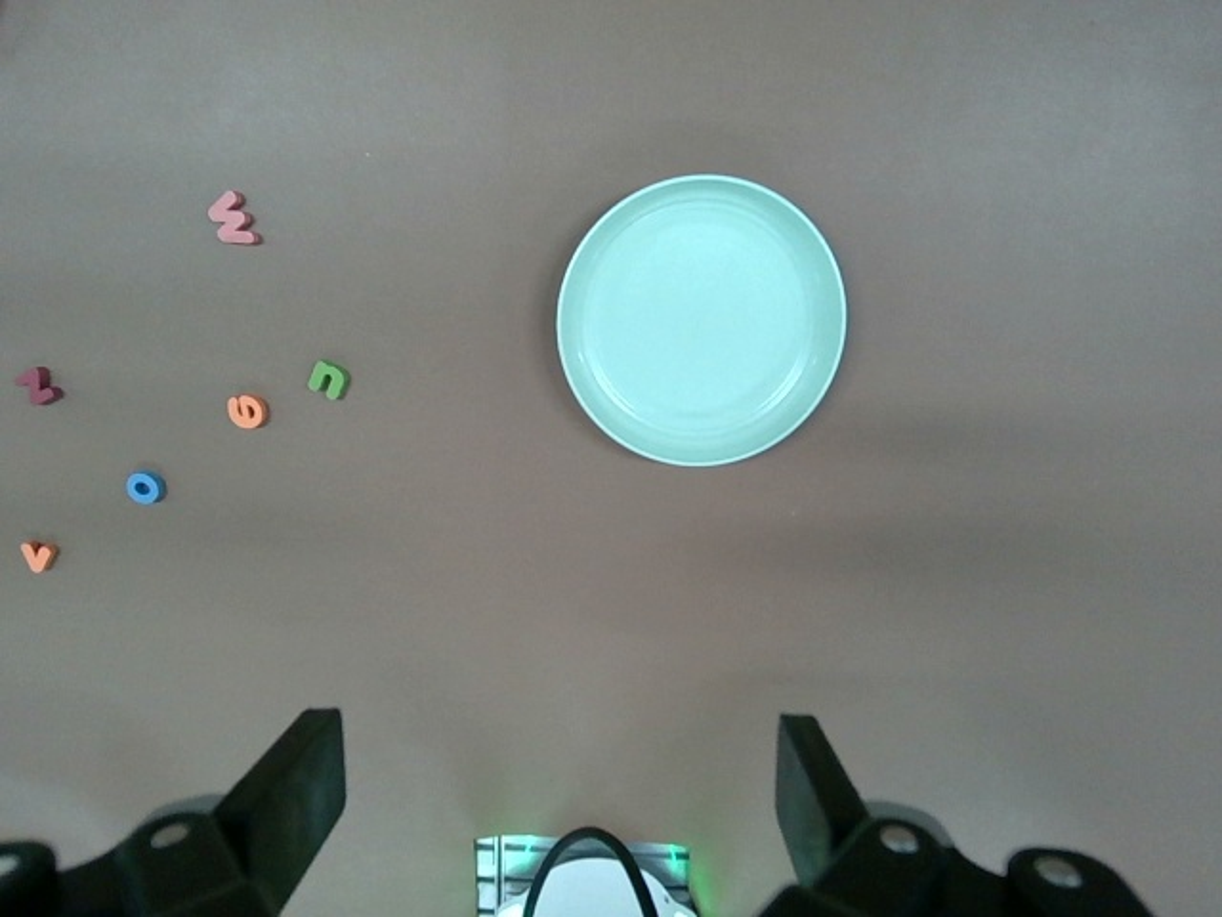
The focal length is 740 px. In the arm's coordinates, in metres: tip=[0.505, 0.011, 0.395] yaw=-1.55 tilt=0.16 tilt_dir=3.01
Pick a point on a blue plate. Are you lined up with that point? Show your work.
Blue plate: at (701, 316)
Spot straight below the gripper: (608, 396)
Error right in the picture ≈ 0.066 m
Error up in the picture ≈ 0.057 m
Picture right, in the arm's axes = (cos(yaw), sin(yaw)) = (cos(-1.55), sin(-1.55)) = (0.021, -1.000)
Picture up, in the arm's axes = (-sin(yaw), cos(yaw)) = (1.000, 0.021)
Move = error right × picture right + error up × picture up = 0.066 × (0.021, -1.000) + 0.057 × (1.000, 0.021) = (0.058, -0.065) m
Goal = tip + move = (0.505, 0.011) + (0.058, -0.065) = (0.563, -0.054) m
Distance to move = √(0.058² + (-0.065)²) = 0.087 m
Lined up (within 0.02 m)? 0.087 ≥ 0.02, so no
